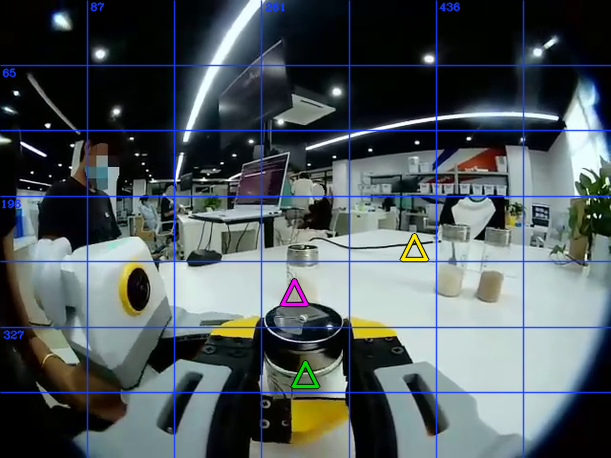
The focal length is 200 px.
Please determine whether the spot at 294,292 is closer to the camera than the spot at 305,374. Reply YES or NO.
NO
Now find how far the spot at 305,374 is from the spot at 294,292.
approx. 19.4 centimeters
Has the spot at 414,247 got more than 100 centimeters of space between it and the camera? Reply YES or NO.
NO
